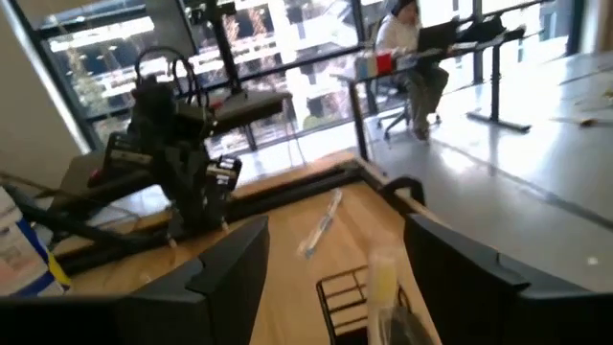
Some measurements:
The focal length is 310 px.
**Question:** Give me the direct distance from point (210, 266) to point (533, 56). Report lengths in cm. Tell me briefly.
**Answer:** They're about 531.0 centimetres apart.

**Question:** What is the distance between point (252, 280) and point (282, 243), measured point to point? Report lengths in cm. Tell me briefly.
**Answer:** About 47.1 centimetres apart.

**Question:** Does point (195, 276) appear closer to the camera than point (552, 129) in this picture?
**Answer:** yes

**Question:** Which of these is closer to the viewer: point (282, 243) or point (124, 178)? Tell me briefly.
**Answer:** The closer one is point (282, 243).

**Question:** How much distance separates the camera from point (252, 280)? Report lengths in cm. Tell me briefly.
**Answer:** Point (252, 280) sits about 8.5 centimetres away.

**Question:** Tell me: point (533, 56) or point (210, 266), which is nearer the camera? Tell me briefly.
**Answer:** point (210, 266)

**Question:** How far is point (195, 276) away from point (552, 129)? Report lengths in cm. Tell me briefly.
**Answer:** My estimate is 329.7 centimetres.

